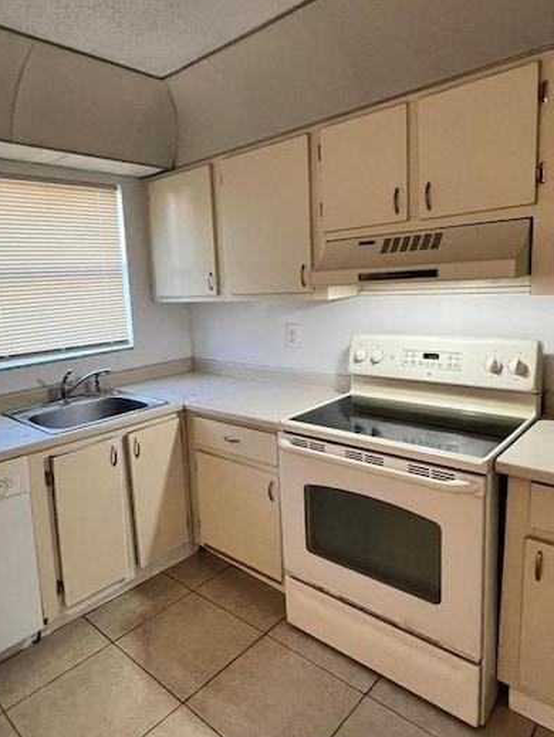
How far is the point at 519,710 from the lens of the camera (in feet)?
6.02

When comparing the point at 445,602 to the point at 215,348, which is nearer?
the point at 445,602

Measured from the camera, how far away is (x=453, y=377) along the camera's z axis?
2.15 m

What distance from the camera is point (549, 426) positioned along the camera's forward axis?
6.37ft

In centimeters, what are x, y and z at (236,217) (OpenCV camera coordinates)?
(-22, -77, 245)

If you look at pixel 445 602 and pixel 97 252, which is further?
pixel 97 252

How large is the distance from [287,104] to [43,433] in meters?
1.80

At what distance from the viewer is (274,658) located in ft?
6.67

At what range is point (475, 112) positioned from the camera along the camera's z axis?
176cm

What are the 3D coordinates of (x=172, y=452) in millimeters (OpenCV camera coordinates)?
(-554, 426, 2490)

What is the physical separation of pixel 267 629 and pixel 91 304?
190 centimetres

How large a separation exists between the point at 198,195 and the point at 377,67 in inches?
42.8

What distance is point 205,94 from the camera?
2343 millimetres

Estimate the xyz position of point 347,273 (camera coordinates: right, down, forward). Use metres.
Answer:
(0.27, -0.39, 2.05)

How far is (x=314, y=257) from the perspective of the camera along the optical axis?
2.23 m

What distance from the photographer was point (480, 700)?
1.74m

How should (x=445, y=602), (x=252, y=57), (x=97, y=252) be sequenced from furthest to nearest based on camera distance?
1. (x=97, y=252)
2. (x=252, y=57)
3. (x=445, y=602)

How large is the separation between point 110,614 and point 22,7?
2.54m

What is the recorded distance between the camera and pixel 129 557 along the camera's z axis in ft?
7.74

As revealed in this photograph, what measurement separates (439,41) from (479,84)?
8.2 inches

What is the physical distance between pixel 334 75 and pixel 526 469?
5.29 ft

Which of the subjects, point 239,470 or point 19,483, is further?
point 239,470

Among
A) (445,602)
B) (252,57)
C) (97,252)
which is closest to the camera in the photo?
(445,602)
